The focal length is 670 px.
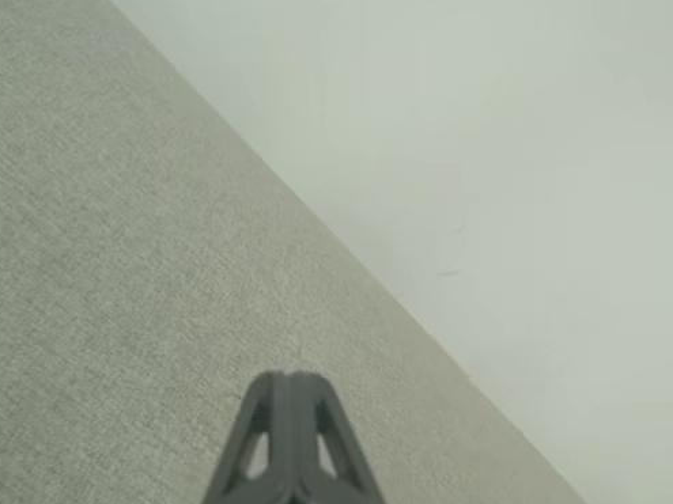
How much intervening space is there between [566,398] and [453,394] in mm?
373

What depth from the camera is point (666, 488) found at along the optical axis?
81.5cm

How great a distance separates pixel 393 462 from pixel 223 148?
0.672ft

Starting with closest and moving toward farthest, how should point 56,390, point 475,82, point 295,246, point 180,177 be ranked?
point 56,390
point 180,177
point 295,246
point 475,82

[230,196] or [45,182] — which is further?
[230,196]

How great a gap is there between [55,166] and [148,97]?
4.54 inches

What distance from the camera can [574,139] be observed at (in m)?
0.629

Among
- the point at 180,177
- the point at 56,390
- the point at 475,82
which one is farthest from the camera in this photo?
the point at 475,82

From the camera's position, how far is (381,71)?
0.606 metres

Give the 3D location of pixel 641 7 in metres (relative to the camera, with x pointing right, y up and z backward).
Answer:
(0.243, 0.195, -0.581)

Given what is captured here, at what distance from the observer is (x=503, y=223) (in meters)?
0.667

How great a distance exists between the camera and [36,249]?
0.705 ft

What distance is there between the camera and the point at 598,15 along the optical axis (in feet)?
1.915

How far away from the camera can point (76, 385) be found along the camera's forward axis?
193 mm

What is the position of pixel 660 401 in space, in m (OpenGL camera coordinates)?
(0.356, -0.166, -0.757)

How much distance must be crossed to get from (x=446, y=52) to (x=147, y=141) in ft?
1.162

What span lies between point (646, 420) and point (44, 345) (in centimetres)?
74.3

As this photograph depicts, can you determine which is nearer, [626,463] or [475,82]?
[475,82]

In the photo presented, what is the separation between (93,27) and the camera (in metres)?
0.361

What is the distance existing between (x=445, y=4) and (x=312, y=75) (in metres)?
0.123

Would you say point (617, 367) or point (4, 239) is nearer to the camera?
point (4, 239)

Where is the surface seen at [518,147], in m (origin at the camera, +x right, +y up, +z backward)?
(0.163, 0.093, -0.634)

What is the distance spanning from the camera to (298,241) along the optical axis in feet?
1.273
